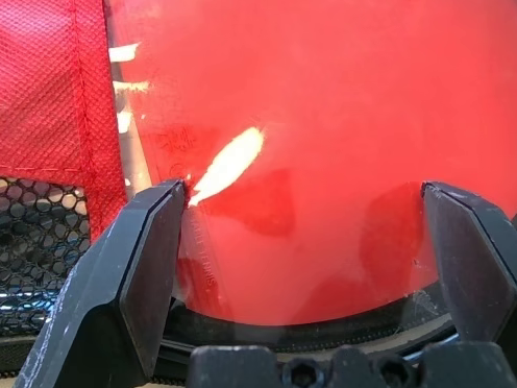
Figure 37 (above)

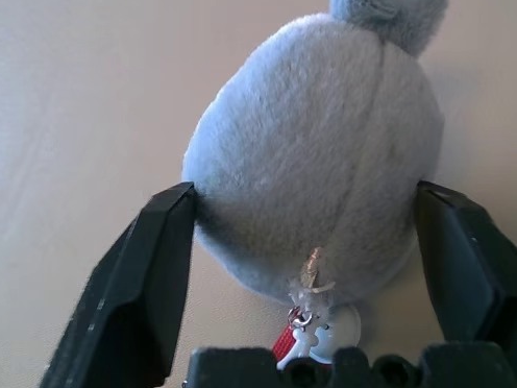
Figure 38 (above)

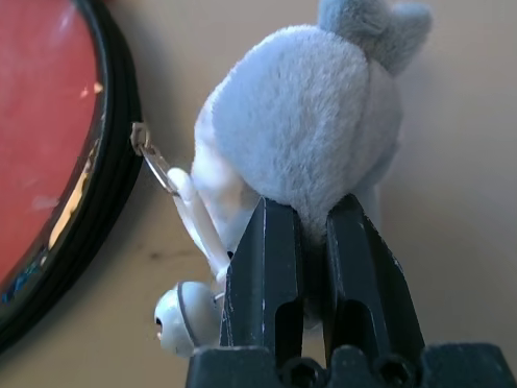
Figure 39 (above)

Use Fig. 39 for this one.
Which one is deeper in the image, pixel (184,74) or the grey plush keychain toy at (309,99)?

Pixel (184,74) is further away.

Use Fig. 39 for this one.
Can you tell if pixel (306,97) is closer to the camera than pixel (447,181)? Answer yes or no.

yes

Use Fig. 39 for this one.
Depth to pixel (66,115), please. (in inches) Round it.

About 6 in.

